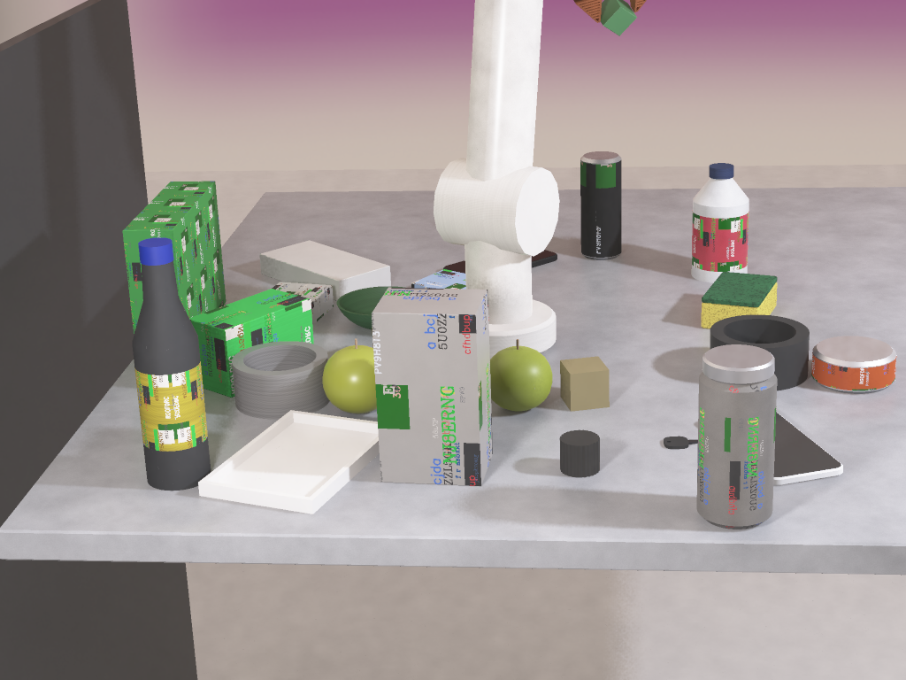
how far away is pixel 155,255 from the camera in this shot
About 1.45 m.
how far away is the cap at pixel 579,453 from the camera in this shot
About 1.50 m.
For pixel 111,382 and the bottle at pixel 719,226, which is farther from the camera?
Pixel 111,382.
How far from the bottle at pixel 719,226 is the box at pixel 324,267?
About 0.49 m.
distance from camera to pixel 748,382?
About 1.35 m.
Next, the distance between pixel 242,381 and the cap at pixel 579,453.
About 0.38 m.
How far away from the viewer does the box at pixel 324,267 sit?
About 2.05 m.
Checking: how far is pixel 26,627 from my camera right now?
About 2.04 m.
